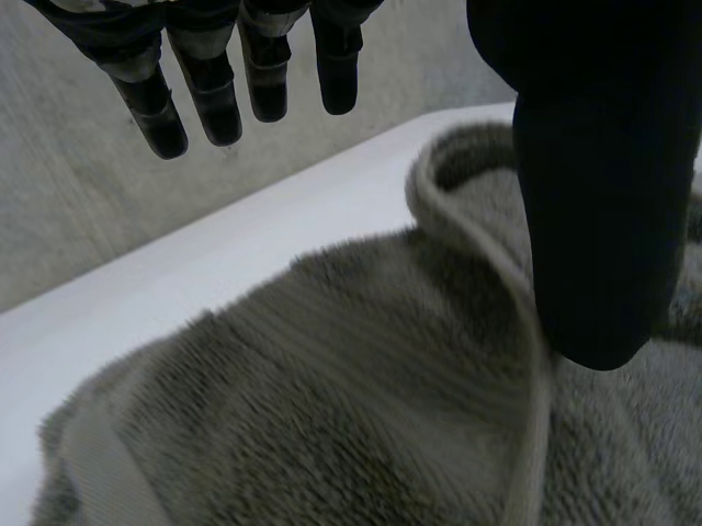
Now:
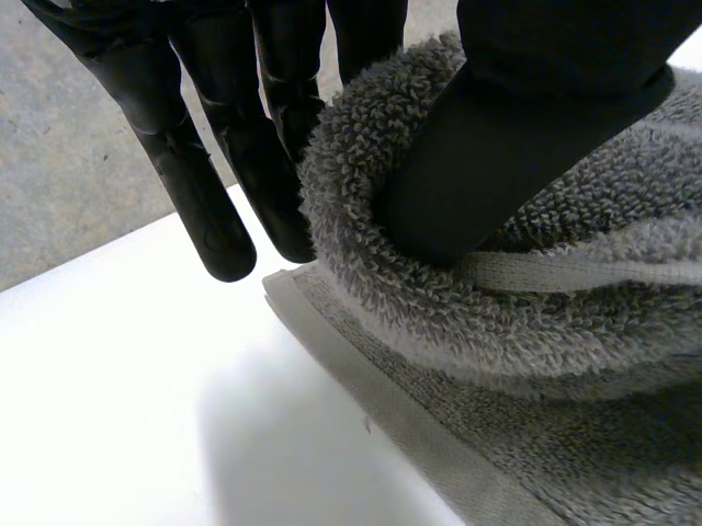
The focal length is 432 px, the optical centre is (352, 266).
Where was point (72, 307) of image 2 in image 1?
out of view
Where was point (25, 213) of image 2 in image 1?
out of view
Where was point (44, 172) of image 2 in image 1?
out of view
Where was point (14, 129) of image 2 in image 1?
out of view
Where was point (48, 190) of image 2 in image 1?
out of view
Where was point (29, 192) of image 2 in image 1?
out of view
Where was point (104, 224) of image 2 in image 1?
out of view
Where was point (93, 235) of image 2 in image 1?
out of view
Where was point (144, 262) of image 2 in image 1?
out of view
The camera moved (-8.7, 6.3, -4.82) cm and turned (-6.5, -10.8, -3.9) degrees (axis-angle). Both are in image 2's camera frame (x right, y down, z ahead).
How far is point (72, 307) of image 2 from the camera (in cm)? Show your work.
In image 1: out of view, so can't triangulate
Depth ≈ 43.8 cm
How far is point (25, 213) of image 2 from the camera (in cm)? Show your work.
In image 1: out of view, so can't triangulate
Depth ≈ 52.5 cm
